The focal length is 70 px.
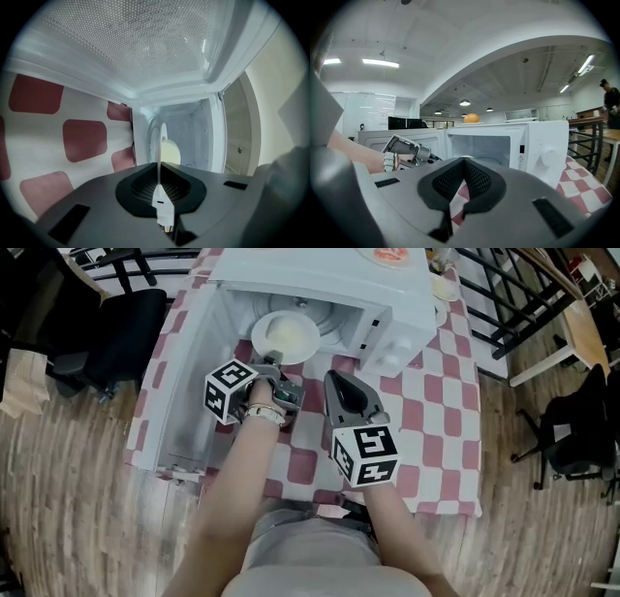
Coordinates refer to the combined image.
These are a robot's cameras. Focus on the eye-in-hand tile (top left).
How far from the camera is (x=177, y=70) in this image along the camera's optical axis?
0.09m

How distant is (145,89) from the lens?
0.14 metres

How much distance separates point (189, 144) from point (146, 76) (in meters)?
0.39

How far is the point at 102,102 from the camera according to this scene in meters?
0.14

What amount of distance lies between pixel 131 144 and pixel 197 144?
0.32m

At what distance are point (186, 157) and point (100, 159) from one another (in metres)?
0.41

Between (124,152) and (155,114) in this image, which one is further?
(155,114)

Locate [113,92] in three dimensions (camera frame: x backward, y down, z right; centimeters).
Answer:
(-11.9, -6.3, -7.8)

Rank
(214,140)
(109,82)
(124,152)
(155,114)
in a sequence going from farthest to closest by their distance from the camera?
(155,114), (124,152), (214,140), (109,82)

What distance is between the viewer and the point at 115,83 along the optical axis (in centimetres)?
10.6

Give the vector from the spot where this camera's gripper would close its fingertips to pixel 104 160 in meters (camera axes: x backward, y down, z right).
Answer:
(-0.016, 0.018, -0.115)

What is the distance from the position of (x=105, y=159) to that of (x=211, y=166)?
24.7 cm

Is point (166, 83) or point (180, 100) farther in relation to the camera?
point (180, 100)

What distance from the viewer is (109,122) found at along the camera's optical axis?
0.500 ft

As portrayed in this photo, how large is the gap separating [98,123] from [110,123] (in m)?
0.03

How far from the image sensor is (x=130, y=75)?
0.320ft

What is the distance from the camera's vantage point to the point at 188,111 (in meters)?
0.35

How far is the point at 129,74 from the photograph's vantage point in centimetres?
9.5

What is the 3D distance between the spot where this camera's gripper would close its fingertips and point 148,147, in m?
0.11

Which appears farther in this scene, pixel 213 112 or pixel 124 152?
pixel 124 152

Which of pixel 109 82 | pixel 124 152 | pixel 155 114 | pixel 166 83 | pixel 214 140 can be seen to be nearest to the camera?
pixel 109 82

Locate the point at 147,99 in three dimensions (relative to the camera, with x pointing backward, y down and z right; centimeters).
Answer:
(-17.0, -6.4, -2.1)

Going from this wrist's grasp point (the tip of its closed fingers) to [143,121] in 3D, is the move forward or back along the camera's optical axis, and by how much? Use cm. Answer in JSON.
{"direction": "forward", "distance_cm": 10.0}

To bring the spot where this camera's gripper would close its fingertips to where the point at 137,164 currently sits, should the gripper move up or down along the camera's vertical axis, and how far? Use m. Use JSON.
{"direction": "down", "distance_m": 0.061}

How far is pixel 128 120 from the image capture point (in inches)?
8.40

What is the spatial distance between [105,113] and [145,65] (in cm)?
12.7

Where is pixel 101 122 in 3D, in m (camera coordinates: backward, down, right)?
(-0.132, -0.006, -0.112)
